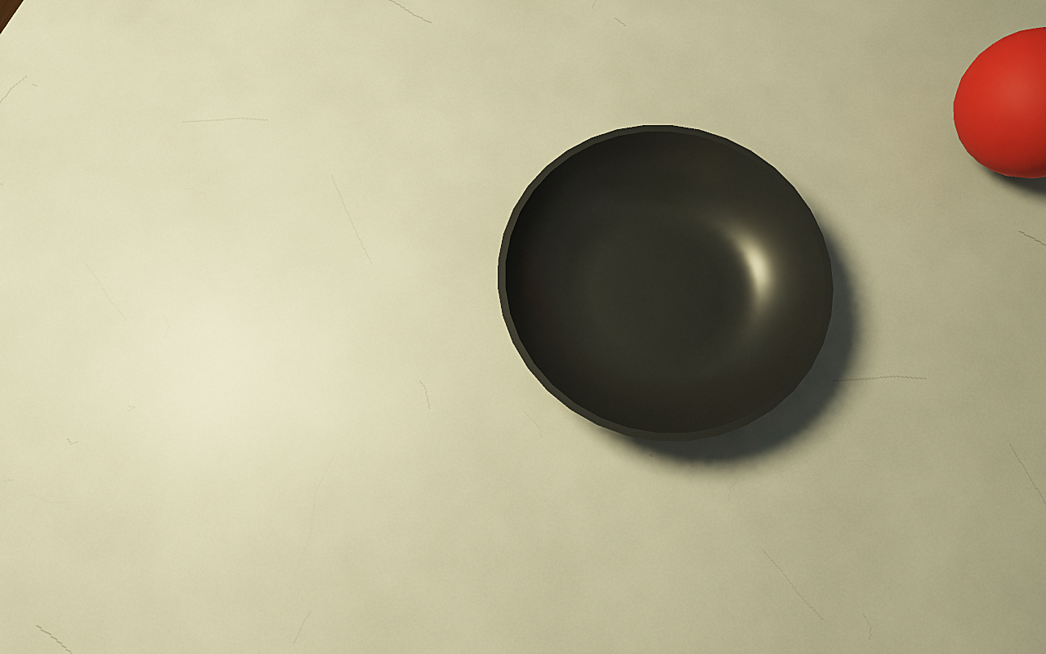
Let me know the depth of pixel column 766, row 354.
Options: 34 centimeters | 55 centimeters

34 centimeters

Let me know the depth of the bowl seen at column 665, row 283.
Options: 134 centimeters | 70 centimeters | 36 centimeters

36 centimeters

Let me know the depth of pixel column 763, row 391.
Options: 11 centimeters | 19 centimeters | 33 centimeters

33 centimeters

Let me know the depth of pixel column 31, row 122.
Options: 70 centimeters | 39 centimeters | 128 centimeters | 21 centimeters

39 centimeters

